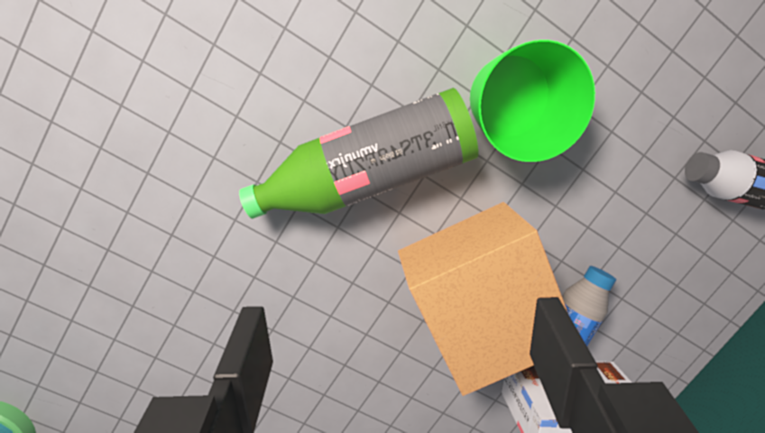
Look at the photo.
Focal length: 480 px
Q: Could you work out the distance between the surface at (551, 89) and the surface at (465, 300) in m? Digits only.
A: 0.220
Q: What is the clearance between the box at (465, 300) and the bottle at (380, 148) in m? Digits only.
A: 0.068
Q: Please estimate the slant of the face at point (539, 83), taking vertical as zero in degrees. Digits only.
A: 90
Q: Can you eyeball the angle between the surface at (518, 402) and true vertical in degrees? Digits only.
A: 0
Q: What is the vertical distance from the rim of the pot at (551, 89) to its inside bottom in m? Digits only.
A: 0.069
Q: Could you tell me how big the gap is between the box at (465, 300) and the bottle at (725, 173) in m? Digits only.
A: 0.179
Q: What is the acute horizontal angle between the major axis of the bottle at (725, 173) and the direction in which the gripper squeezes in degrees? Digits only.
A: 17
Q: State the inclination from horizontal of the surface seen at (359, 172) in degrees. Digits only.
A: 3
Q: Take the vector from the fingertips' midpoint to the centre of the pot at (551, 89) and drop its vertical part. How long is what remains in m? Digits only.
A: 0.156
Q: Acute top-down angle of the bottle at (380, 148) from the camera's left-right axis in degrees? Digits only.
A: 20
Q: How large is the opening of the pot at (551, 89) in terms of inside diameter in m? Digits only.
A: 0.098
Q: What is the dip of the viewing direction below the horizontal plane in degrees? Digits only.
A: 71
